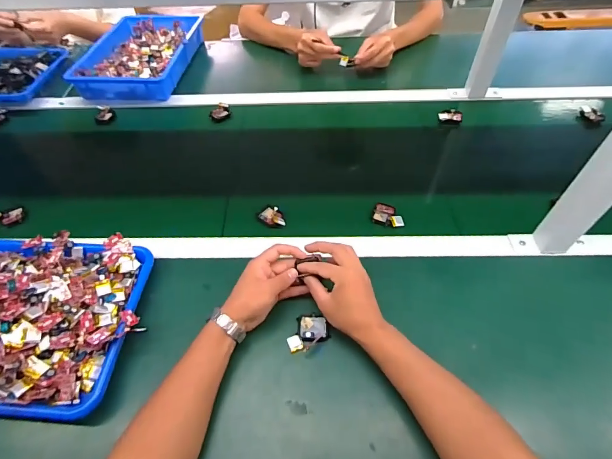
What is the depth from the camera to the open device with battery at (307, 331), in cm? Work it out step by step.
Edge pixels: (287, 337), (329, 337)
Actual size parallel to the image plane ≈ 6.0 cm
Size in pixels = 329 − 287 = 42 px
Focal length ≈ 360 px
Depth = focal length × actual size / size in pixels = 360 × 6.0 / 42 = 51.4 cm
